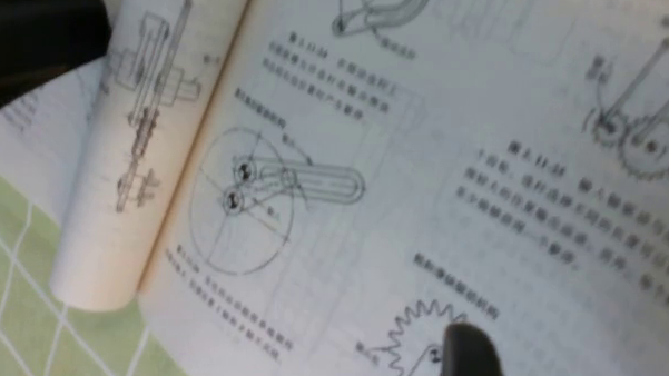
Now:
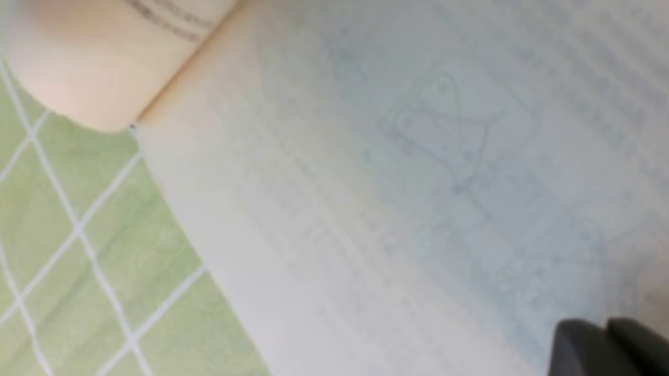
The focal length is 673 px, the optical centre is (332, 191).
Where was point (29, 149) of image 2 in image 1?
[64, 332]
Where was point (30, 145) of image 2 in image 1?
[64, 328]
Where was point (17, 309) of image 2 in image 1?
out of view
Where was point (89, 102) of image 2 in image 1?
[95, 291]
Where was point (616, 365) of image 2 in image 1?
on the gripper
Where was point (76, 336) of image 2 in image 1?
out of view
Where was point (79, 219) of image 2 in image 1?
out of view
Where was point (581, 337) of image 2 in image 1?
on the gripper
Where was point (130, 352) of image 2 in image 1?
out of view
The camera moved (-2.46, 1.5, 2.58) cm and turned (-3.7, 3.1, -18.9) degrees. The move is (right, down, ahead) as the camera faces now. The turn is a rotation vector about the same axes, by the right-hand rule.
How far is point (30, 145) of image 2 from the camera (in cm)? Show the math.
Match in image 1: (64, 328)
Lens distortion: small
With the camera's turn undone = (64, 328) rotated by (3.7, -3.1, 18.9) degrees = (0, 185)
Parallax in y = 185 - 145 = 40 px
Pixels from centre = 185 - 191 = -6 px
Depth = (focal length * move down - pixels from centre * move ahead) / parallax = (673 * 1.5 - (-6) * 2.58) / 40 = (1009.5 - (-15.48)) / 40 = 1024.98 / 40 = 25.6 cm
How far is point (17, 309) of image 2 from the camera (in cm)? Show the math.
Match in image 1: out of view, so can't triangulate
Estimated depth: about 25.0 cm
